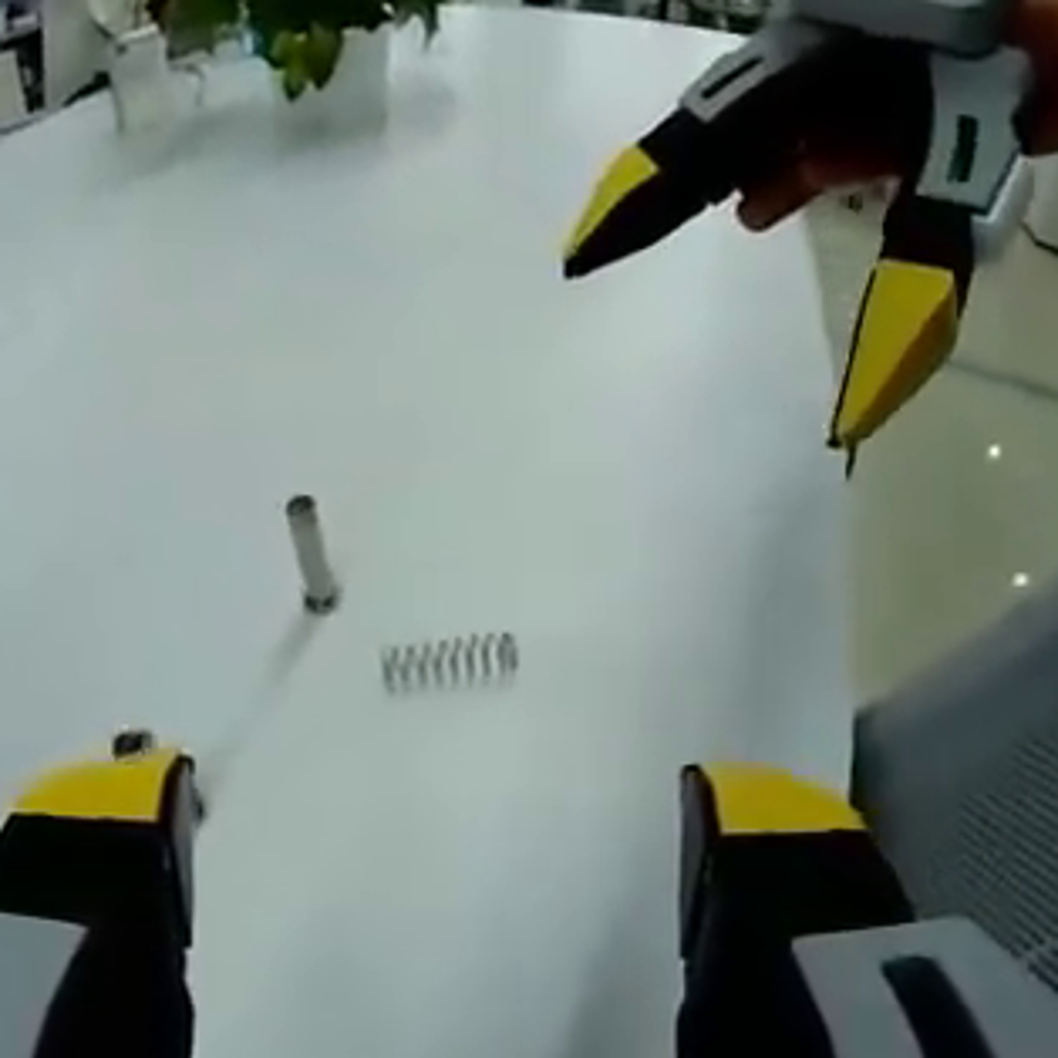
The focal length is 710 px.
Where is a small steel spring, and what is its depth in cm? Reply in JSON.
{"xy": [463, 662], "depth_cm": 27.1}
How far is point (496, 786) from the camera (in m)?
0.23
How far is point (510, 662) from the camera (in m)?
0.27
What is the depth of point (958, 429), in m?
1.63
